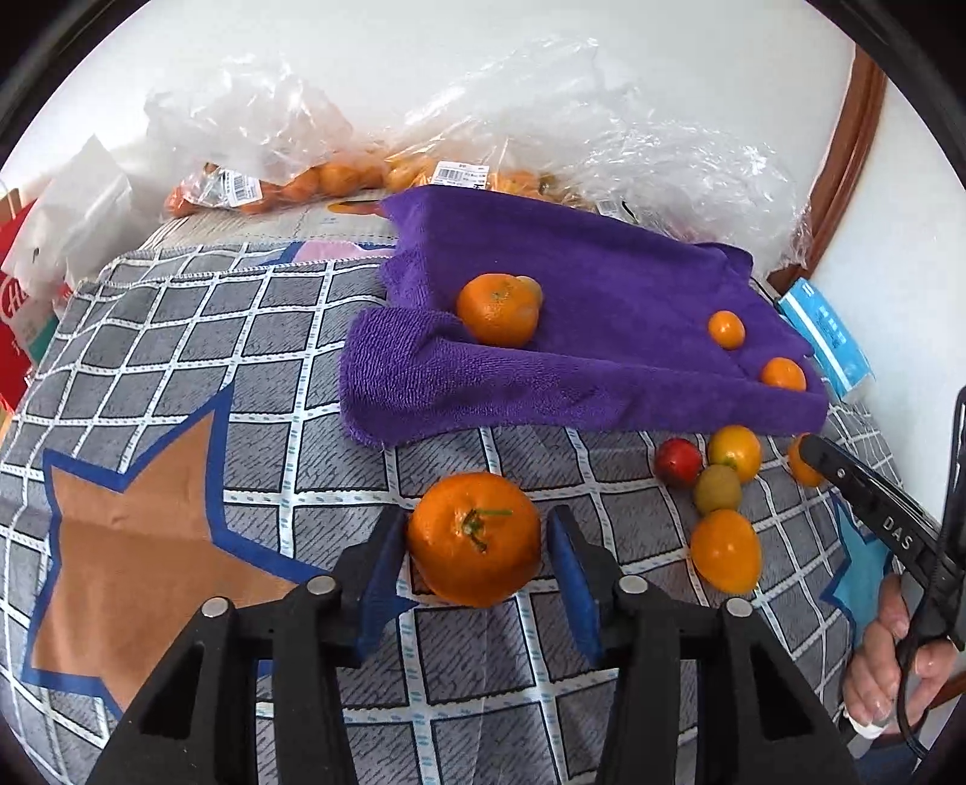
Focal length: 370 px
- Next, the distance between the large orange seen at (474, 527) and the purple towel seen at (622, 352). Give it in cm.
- 16 cm.
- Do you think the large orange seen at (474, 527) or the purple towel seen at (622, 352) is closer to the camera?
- The large orange.
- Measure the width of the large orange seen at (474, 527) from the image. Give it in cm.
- 4 cm.
